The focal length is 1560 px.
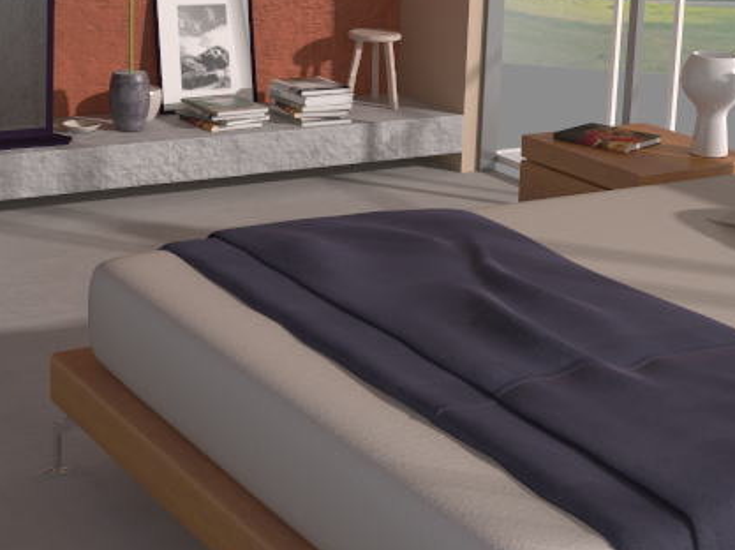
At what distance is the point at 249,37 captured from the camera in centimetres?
703

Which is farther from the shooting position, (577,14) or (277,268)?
(577,14)

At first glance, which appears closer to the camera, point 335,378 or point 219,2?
point 335,378

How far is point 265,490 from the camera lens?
10.2 feet

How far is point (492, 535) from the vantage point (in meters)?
2.52

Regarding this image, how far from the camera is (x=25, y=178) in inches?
242

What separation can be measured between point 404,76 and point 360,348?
4416 millimetres

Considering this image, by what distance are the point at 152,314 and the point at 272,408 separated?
58 centimetres

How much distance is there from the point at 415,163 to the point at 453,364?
427 centimetres

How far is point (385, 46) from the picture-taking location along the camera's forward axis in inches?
280

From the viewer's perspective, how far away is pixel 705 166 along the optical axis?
4.98m

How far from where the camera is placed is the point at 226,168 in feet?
21.5

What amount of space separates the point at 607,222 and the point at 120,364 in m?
1.38

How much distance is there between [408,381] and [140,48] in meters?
4.12

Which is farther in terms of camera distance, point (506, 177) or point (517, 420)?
point (506, 177)

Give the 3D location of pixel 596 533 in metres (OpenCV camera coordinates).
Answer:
(0.37, 0.41, 2.51)

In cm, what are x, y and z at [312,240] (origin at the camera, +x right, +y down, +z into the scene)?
(-13, -8, 384)

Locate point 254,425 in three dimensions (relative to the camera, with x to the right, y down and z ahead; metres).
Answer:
(-0.21, 0.29, 3.10)

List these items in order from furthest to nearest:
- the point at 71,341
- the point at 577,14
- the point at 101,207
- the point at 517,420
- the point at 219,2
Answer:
the point at 577,14 > the point at 219,2 > the point at 101,207 > the point at 71,341 > the point at 517,420

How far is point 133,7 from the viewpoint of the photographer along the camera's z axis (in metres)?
6.77

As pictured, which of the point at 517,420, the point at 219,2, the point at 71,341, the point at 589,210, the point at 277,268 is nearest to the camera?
the point at 517,420

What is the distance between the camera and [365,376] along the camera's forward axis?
3103 millimetres

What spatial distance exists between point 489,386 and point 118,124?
3791 mm
